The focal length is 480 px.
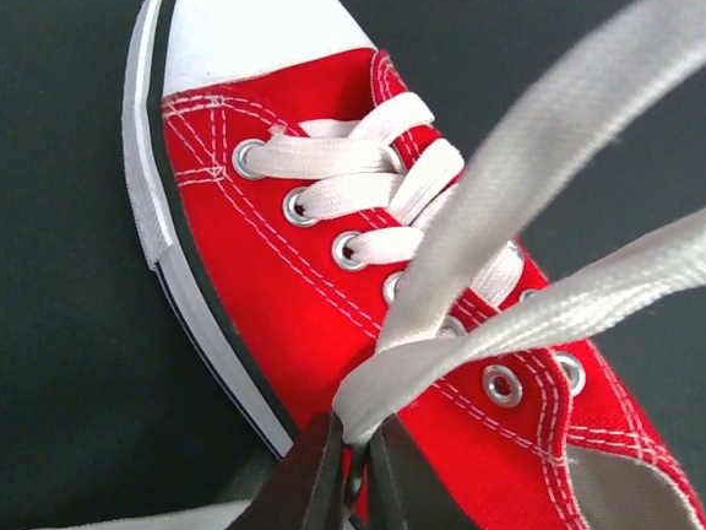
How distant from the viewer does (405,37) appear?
220mm

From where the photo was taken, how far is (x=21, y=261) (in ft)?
0.398

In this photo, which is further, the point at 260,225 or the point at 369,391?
the point at 260,225

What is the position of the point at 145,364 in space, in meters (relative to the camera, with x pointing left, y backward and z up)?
(0.055, -0.125, -0.026)

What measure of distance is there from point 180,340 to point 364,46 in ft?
0.328

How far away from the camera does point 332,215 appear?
0.382 feet

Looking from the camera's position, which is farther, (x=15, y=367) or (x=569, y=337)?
(x=15, y=367)

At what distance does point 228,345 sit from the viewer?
0.109m

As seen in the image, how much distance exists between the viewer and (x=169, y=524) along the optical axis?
0.368 feet

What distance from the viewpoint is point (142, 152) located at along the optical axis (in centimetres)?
11.6

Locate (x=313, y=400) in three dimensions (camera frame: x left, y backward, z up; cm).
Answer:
(0.9, -10.7, -3.0)

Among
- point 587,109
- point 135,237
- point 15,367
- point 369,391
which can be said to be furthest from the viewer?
point 135,237

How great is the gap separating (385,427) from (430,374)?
12mm

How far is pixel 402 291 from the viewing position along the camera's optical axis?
0.322ft

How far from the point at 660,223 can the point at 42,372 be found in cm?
28.2

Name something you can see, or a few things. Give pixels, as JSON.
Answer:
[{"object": "white laces", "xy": [535, 157]}]

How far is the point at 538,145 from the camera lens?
0.075 metres

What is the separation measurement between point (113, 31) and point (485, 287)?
0.144 meters
